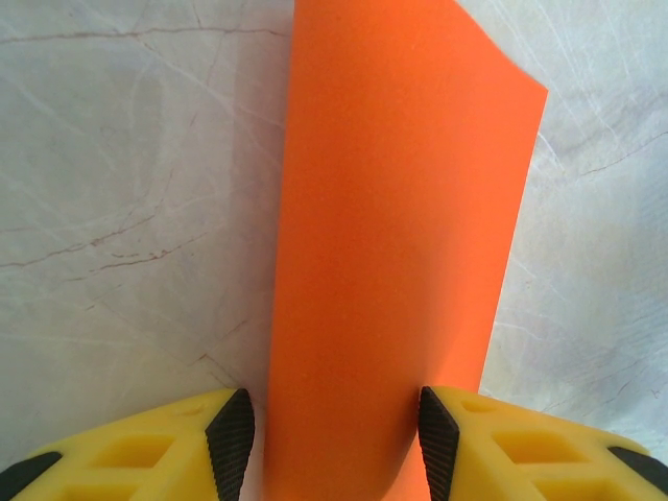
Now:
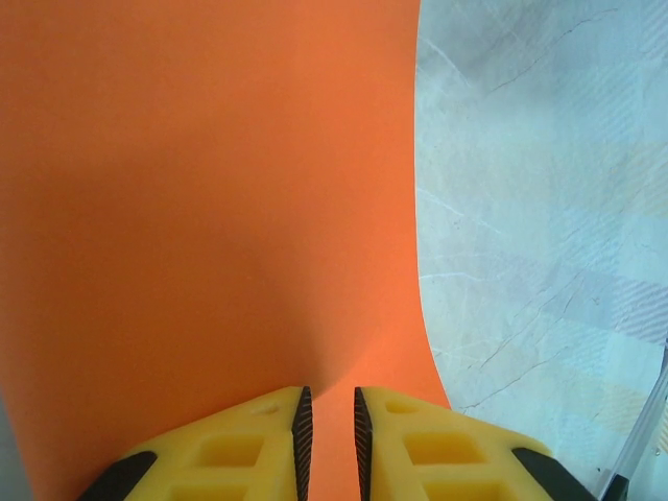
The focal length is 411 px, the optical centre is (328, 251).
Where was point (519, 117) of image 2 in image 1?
[603, 201]
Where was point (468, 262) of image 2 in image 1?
[531, 319]
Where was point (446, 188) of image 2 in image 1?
[525, 250]
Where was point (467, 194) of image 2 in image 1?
[542, 259]
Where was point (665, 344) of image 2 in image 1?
out of view
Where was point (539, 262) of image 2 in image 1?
[599, 337]
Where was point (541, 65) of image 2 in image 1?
[633, 158]
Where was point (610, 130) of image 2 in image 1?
out of view
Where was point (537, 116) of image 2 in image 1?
[621, 202]
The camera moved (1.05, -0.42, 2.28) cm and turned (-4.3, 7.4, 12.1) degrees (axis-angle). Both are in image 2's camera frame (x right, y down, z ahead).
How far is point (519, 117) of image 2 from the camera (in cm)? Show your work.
Match in image 1: (603, 201)
Lens distortion: small
Corrected for the turn = (603, 201) rotated by (4.3, -7.4, -12.1) degrees = (518, 126)
Parallax in y = 126 - 117 = 9 px, too small to triangulate
Depth ≈ 13.8 cm
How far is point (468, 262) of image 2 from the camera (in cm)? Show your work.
Match in image 1: (531, 319)
Lens distortion: small
Corrected for the turn = (531, 319) rotated by (4.3, -7.4, -12.1) degrees = (474, 249)
Parallax in y = 249 - 262 = -13 px
Pixels from centre = 249 - 251 = -2 px
Depth = (focal length · move down - pixels from centre · move ahead) / parallax = (411 · (-0.42) - (-2) · 2.28) / (-13) = (-172.62 - (-4.56)) / (-13) = -168.06 / (-13) = 12.9 cm
